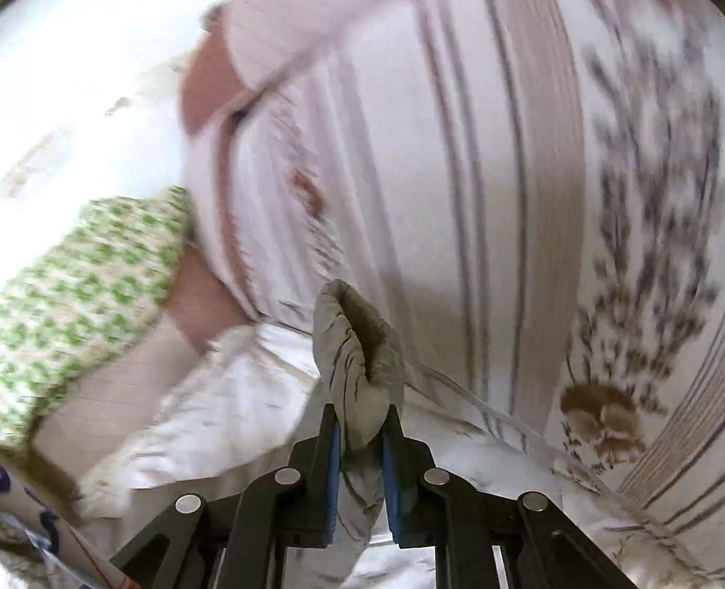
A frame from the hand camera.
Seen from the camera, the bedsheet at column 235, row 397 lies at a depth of 39.5 cm.
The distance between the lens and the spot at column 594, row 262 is 10.5 cm.
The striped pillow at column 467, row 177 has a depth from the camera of 14.2 cm.
